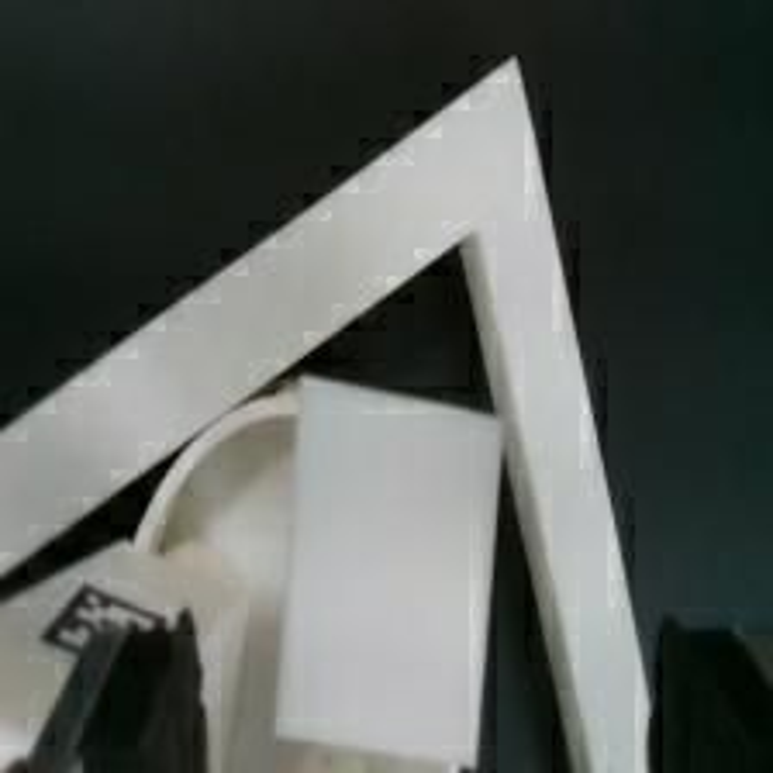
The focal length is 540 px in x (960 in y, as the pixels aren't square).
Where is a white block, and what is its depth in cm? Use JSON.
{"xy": [395, 522], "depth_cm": 9.5}
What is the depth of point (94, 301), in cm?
17.4
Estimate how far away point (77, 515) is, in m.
0.15
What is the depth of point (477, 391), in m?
0.18
